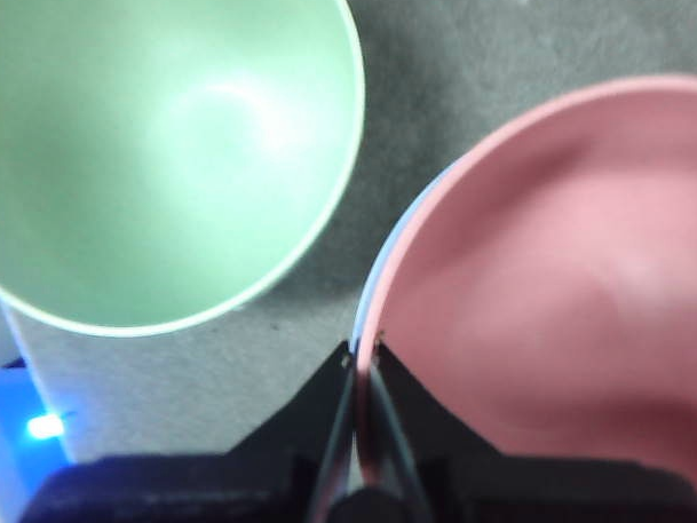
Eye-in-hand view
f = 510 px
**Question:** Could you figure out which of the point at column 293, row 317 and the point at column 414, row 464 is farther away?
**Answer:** point at column 293, row 317

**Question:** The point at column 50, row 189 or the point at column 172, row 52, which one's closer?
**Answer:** point at column 50, row 189

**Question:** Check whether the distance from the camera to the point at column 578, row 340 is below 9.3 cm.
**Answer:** No

